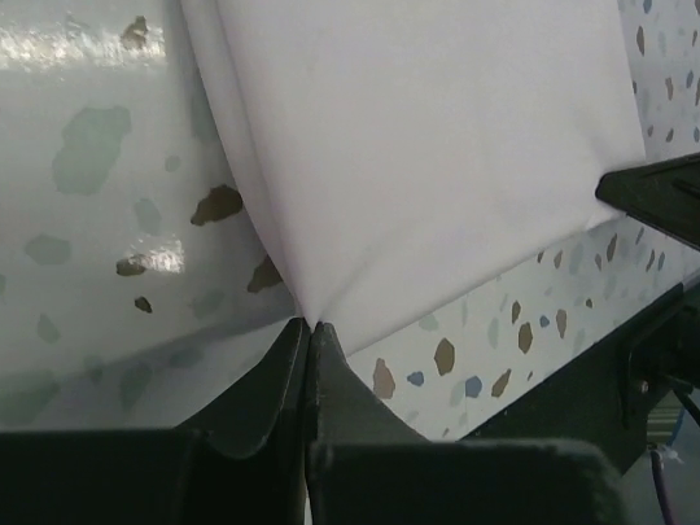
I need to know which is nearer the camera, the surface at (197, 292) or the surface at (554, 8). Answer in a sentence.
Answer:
Looking at the surface at (197, 292) and the surface at (554, 8), the camera sits closer to the surface at (197, 292).
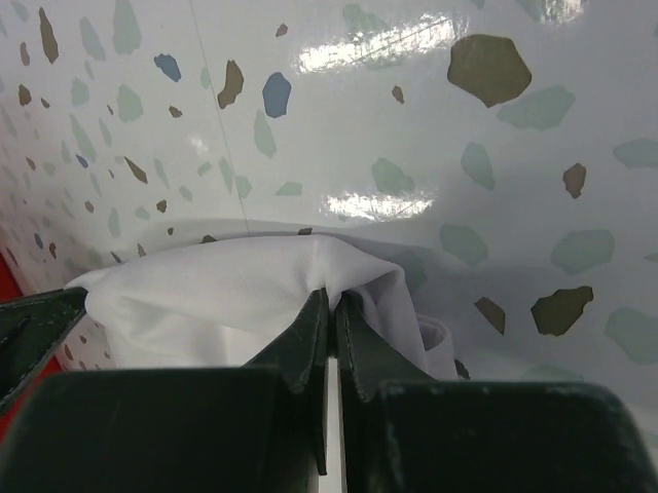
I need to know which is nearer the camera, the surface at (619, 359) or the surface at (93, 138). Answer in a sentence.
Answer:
Looking at the surface at (619, 359) and the surface at (93, 138), the camera sits closer to the surface at (619, 359).
